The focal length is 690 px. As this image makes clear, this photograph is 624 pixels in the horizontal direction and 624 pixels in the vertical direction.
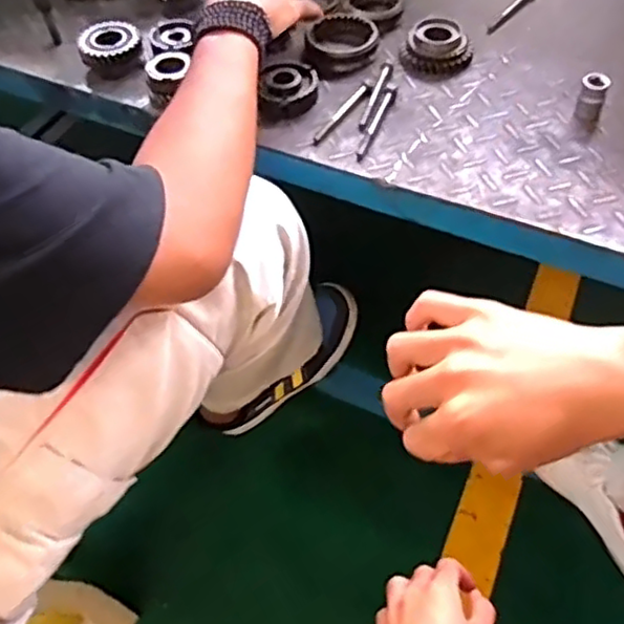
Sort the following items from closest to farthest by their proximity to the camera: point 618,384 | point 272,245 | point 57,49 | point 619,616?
point 618,384
point 272,245
point 57,49
point 619,616

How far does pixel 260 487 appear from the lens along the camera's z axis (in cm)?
135.8

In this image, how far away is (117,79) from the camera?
749 mm

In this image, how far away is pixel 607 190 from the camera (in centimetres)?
61.3

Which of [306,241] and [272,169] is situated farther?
[272,169]

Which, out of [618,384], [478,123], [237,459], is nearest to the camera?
[618,384]

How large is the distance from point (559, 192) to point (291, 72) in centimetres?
29.2

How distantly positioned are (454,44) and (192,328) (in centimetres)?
42.5

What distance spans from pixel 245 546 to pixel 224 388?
596mm

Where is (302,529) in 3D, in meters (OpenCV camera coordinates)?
(-0.016, 0.413, 1.370)

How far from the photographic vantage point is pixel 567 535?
105.1 cm

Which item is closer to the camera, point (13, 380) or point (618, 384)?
point (618, 384)

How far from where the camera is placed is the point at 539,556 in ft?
3.448

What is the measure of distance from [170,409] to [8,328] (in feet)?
0.572

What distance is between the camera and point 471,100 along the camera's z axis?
0.695 meters

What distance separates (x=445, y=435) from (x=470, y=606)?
0.276 meters

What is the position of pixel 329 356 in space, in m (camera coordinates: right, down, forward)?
(0.027, 0.061, 1.006)

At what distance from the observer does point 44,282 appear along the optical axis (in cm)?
43.2

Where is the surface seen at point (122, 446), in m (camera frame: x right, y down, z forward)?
(-0.153, 0.107, 0.576)

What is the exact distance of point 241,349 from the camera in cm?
61.8

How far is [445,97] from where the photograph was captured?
2.299 ft

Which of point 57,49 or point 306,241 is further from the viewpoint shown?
point 57,49

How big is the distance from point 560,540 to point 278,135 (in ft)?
2.469
